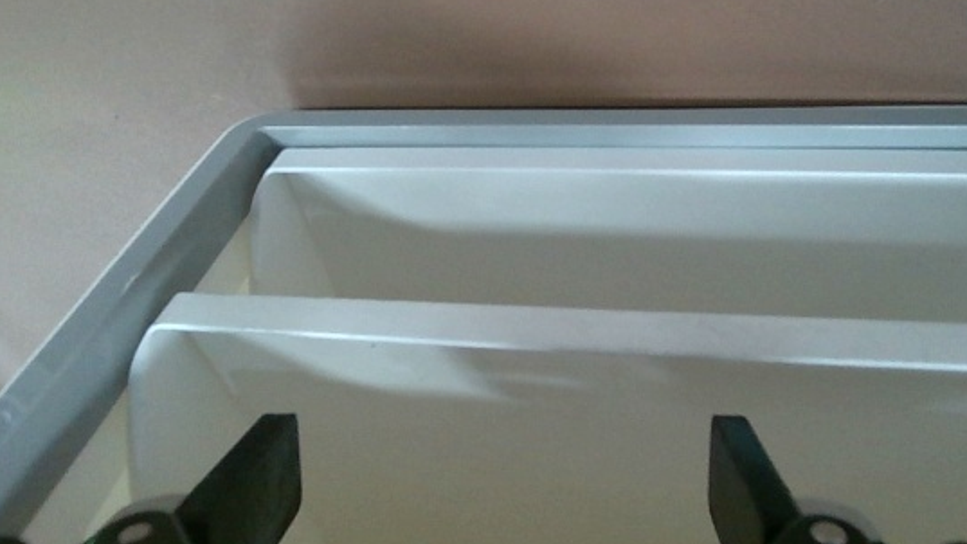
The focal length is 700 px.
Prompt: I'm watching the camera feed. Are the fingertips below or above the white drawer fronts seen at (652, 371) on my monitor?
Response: below

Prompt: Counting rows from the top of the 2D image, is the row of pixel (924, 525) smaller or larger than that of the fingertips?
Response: larger

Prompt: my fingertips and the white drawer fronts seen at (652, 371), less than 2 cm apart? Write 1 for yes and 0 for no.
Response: 0

